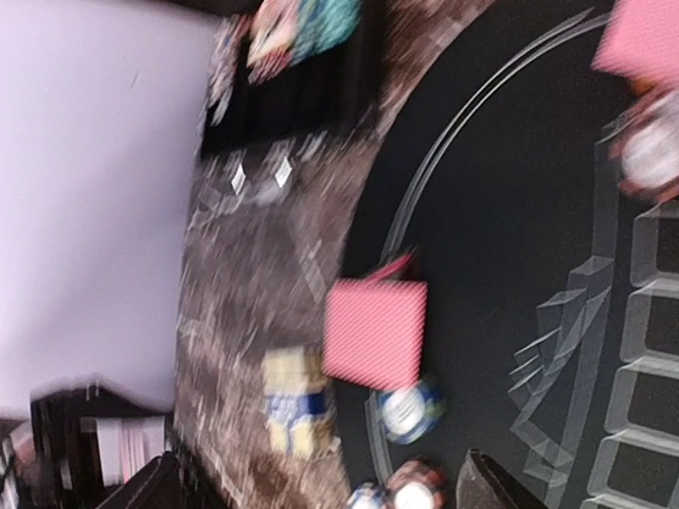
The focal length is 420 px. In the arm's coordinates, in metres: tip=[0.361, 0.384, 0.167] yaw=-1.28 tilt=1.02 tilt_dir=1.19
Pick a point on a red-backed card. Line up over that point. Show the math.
Red-backed card: at (375, 314)
Going straight down, the gripper lands at: (553, 389)
Error right in the picture ≈ -0.119 m
Error up in the picture ≈ 0.043 m
Picture right, in the arm's axes = (cos(yaw), sin(yaw)) = (cos(-1.28), sin(-1.28)) = (0.287, -0.958)
Picture up, in the arm's axes = (-sin(yaw), cos(yaw)) = (0.958, 0.287)
Move = error right × picture right + error up × picture up = -0.119 × (0.287, -0.958) + 0.043 × (0.958, 0.287) = (0.007, 0.126) m
New position = tip + move = (0.361, 0.384) + (0.007, 0.126) = (0.368, 0.510) m
Length of the move = √(0.007² + 0.126²) = 0.126 m
Already lined up (within 0.02 m)? 0.126 ≥ 0.02, so no
